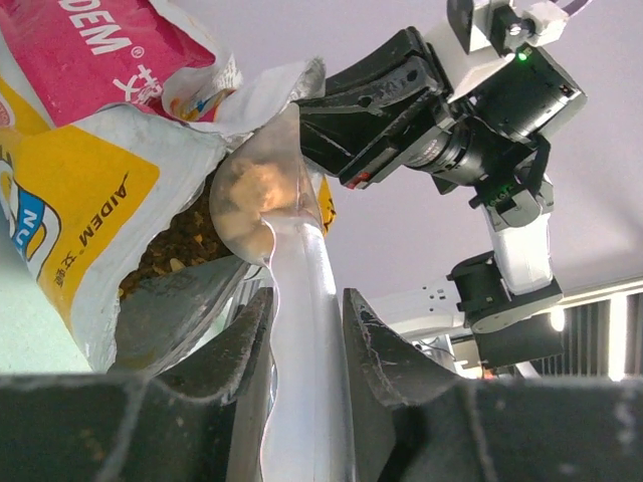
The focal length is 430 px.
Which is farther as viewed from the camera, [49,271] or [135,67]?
[135,67]

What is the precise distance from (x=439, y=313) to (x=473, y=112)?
1.105 feet

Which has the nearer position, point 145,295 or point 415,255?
point 145,295

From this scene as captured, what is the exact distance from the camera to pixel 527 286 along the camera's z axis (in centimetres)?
54.4

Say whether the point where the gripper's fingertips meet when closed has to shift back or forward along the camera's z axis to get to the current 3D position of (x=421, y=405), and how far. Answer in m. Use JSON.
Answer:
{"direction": "back", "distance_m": 0.107}

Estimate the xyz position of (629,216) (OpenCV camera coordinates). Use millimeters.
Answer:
(654, -52, 911)

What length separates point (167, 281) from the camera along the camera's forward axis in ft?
0.880

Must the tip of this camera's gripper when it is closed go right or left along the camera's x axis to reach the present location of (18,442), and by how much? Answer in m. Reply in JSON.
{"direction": "left", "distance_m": 0.019}

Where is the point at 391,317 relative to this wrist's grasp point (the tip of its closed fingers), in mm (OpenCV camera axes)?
(101, 90, 460)

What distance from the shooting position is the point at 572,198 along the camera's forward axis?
2.921 ft

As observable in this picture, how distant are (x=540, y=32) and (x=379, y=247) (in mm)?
718

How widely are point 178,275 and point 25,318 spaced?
110 mm

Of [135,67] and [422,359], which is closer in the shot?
[422,359]

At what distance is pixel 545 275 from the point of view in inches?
20.87

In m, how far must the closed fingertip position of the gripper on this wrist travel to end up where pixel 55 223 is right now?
0.140

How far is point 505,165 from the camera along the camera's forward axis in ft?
1.190

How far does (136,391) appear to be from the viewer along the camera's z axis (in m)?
0.033

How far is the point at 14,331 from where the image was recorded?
0.886ft

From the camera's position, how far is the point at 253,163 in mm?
180

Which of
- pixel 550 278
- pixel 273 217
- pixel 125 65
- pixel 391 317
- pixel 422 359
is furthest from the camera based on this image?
pixel 391 317

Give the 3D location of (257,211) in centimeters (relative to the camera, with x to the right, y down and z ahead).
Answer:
(-2.6, -1.2, 17.8)

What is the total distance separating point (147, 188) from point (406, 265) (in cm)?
82.1

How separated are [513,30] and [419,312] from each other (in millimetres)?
427

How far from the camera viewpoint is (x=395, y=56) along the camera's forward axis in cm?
27.8

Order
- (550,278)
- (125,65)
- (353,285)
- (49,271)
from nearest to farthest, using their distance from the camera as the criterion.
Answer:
(49,271)
(125,65)
(550,278)
(353,285)

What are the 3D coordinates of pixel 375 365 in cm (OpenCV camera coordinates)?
(1.0, 2.3, 8.0)
